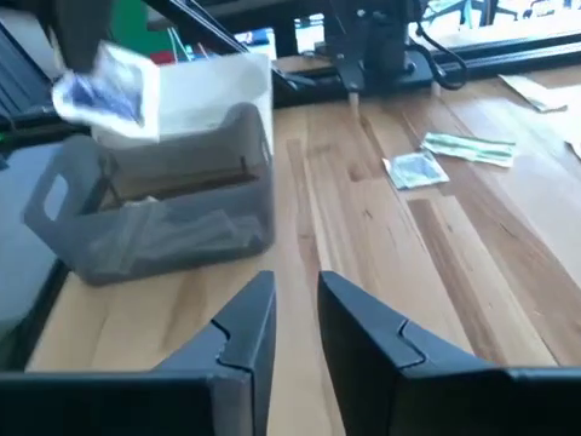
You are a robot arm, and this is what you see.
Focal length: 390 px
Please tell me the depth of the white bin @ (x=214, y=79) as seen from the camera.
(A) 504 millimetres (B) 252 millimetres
A
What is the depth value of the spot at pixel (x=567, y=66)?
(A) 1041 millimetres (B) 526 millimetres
B
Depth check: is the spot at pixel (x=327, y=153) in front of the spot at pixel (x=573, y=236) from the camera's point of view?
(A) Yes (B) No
B
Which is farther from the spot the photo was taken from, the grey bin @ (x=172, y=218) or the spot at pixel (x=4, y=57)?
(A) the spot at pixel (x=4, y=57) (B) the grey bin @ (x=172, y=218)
A
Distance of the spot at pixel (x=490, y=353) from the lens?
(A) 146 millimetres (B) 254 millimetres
B
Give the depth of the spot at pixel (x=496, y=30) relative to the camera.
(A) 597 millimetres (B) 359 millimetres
A
